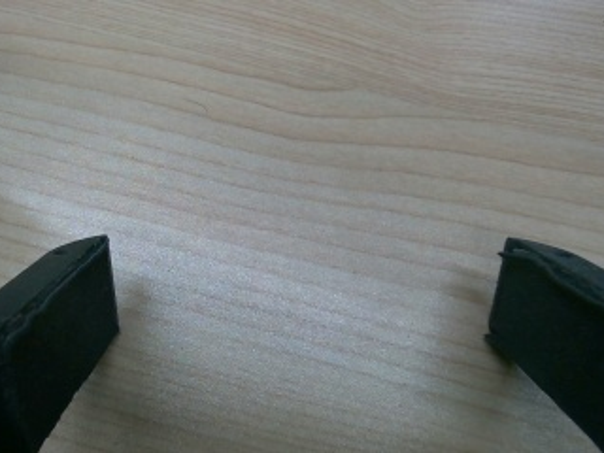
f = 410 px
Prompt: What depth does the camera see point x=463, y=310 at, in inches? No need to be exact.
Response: 4 inches

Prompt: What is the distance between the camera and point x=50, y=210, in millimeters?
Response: 103 millimeters

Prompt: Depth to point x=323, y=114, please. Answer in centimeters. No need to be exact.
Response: 12 centimeters

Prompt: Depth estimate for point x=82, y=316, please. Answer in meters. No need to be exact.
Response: 0.07 meters

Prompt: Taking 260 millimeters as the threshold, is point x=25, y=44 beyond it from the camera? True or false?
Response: False

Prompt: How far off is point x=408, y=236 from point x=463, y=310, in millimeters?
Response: 22 millimeters

